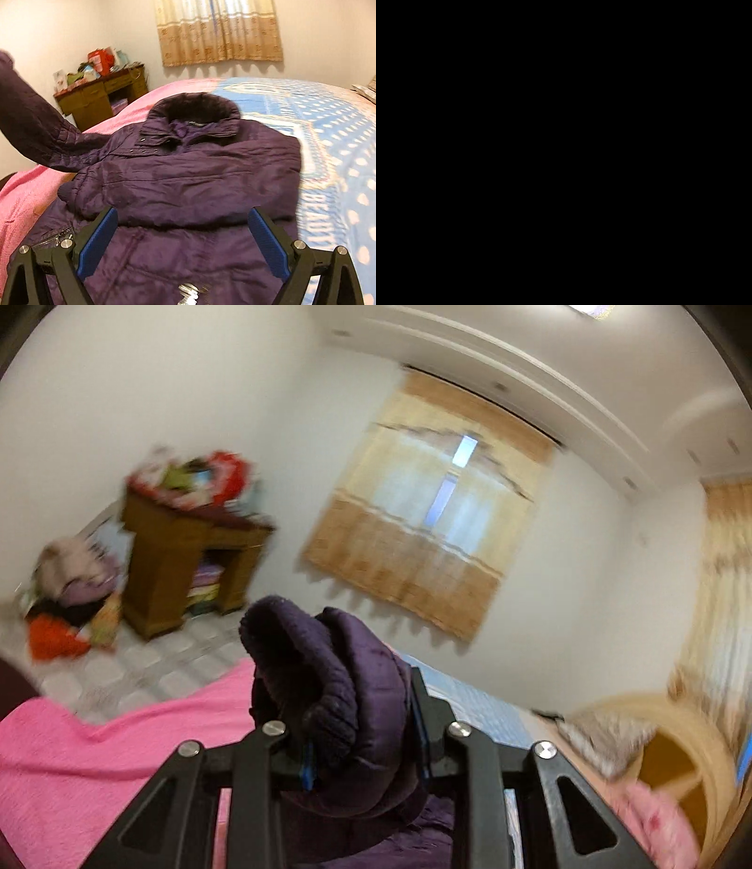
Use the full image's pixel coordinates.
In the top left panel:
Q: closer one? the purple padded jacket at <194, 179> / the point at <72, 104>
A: The purple padded jacket at <194, 179> is nearer.
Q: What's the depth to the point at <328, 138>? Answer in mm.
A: 313 millimeters from the camera.
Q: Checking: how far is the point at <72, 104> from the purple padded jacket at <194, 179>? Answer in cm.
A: Just about 158.5 centimeters.
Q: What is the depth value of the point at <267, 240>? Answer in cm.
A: Approximately 7.6 centimeters.
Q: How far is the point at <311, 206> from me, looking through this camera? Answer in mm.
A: Its depth is about 185 millimeters.
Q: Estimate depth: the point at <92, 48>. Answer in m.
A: It's about 1.617 meters away.
